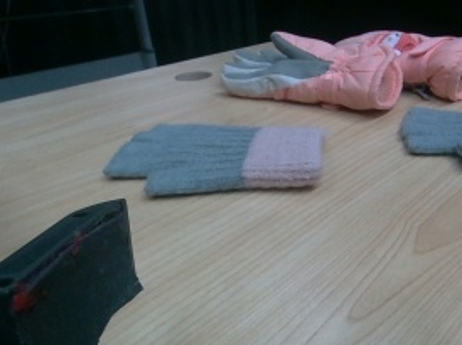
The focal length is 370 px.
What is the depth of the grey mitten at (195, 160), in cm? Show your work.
Physical size ≈ 15.7 cm
Edge pixels: (110, 160), (321, 160)
Size in pixels = 321 - 110 = 211 px
Distance = focal length × physical size / size in pixels = 370 × 15.7 / 211 = 27.5 cm
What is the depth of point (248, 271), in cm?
18.4
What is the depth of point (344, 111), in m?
0.366
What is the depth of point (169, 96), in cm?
42.4
